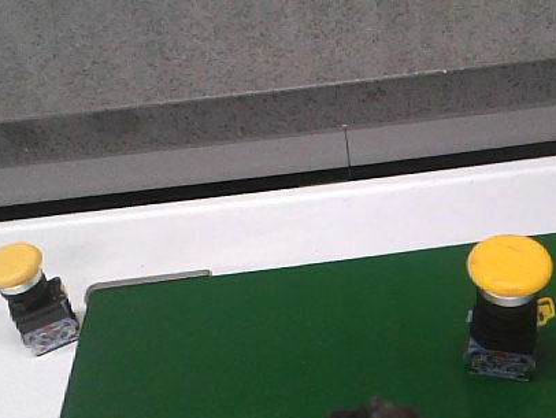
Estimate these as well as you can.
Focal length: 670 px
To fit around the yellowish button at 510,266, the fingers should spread 0.039 m.
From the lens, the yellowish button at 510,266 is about 0.316 m away.
